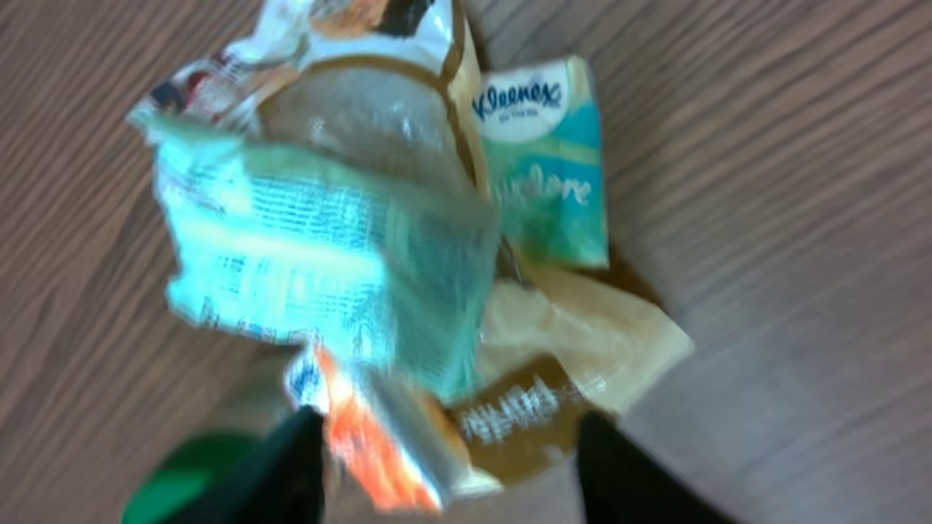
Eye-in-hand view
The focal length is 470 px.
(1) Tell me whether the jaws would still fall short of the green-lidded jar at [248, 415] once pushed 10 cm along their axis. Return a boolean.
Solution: False
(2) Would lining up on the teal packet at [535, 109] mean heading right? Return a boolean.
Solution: True
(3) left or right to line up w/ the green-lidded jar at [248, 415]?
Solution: Left
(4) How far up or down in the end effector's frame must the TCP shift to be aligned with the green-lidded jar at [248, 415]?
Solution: 6.4 cm down
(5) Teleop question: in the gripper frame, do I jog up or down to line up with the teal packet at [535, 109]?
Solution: Up
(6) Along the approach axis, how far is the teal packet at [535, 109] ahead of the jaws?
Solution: Approx. 9.4 cm
